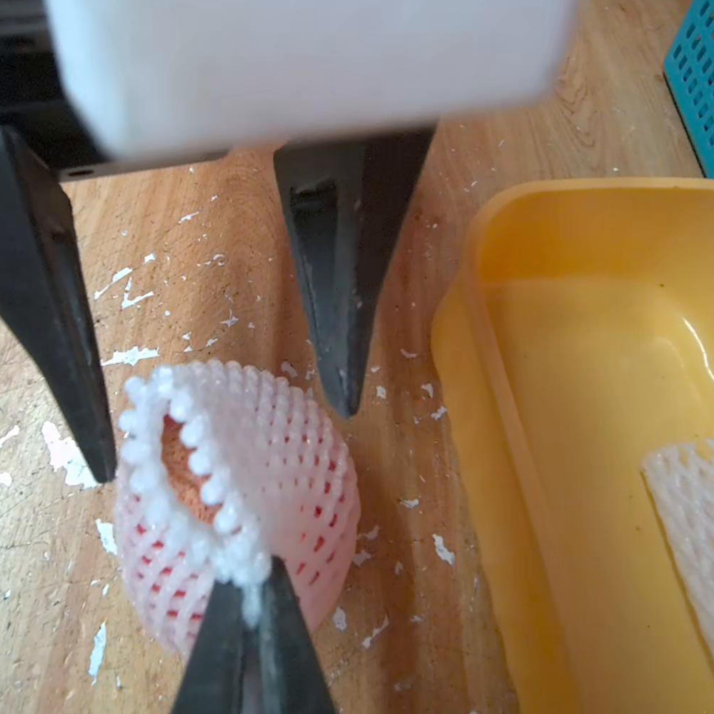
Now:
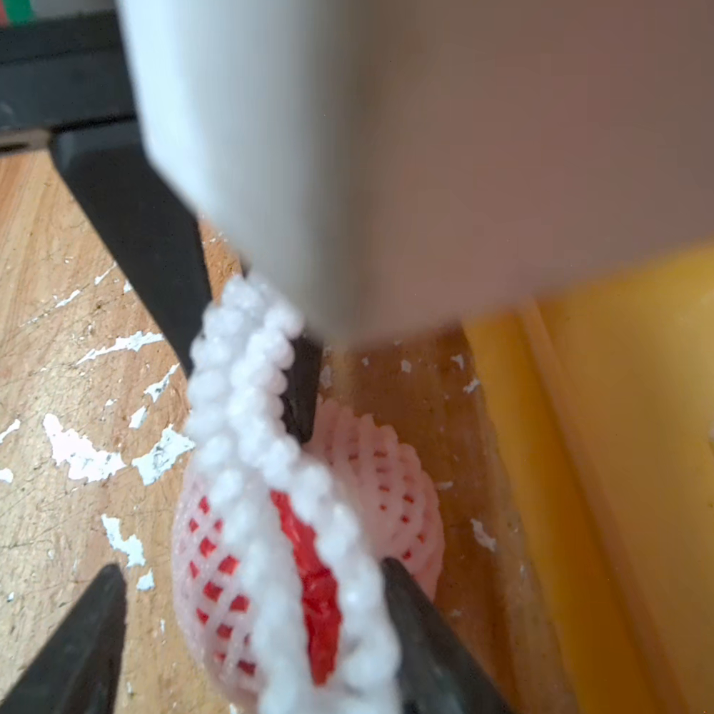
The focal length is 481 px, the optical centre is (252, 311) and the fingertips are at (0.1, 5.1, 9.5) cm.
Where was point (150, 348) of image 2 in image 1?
[146, 363]
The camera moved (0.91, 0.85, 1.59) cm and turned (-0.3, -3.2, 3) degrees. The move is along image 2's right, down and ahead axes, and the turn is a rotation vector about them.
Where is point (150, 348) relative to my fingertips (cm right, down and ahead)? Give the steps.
Same point in image 1: (146, 363)
Lens distortion: small
Without the rotation = (146, 363) rotated by (0.3, 3.2, -3) degrees = (177, 365)
Shift in x = 177 - 150 = 27 px
Pixels from centre = 177 - 252 = -75 px
Depth = (focal length * move right - pixels from centre * move ahead) / shift = (481 * 0.91 - (-75) * 1.59) / 27 = (437.71 - (-119.25)) / 27 = 556.96 / 27 = 20.6 cm
Right of the camera = (x - centre x) * depth / focal length = (150 - 252) * 20.6 / 481 = -4.4 cm
Down from the camera = (y - centre y) * depth / focal length = (348 - 311) * 20.6 / 481 = 1.6 cm
From the fingertips = (right, down, depth) - fingertips = (-4.4, 1.6, 20.6) - (0.1, 5.1, 9.5) = (-4.5, -3.5, 11.1) cm
Would the fingertips close on that exact spot? no
